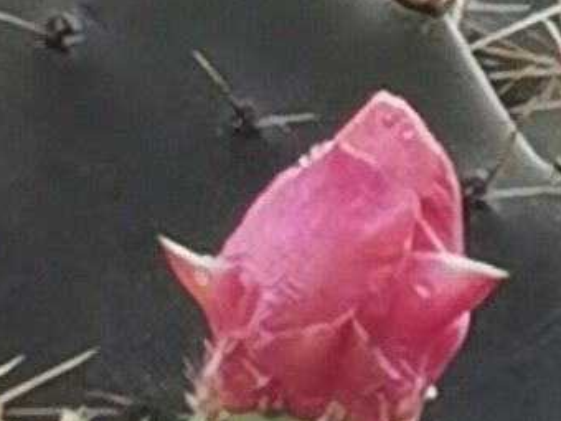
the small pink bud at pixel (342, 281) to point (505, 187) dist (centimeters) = 15.5
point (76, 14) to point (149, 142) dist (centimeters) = 2.3
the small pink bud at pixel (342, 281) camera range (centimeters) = 50.1
